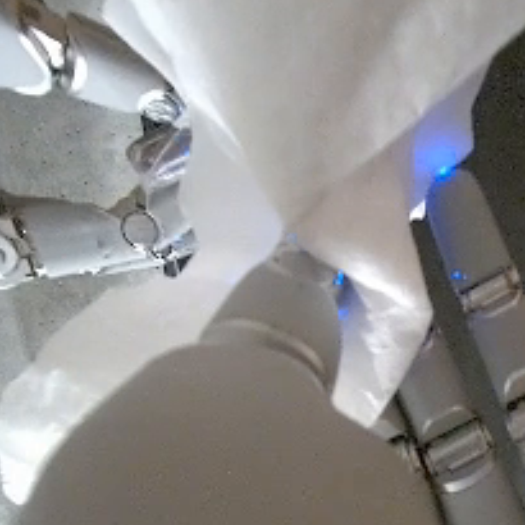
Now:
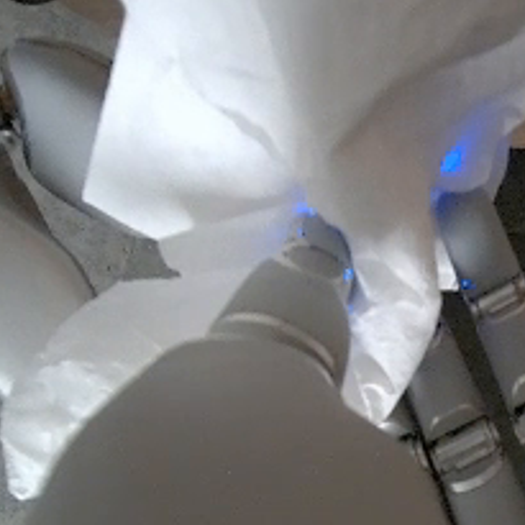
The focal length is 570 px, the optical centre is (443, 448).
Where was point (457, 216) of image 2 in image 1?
moved
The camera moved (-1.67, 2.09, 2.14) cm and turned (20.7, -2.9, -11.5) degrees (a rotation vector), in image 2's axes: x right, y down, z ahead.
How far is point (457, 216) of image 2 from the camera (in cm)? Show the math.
In image 1: it moved, so can't triangulate
Depth ≈ 13.1 cm
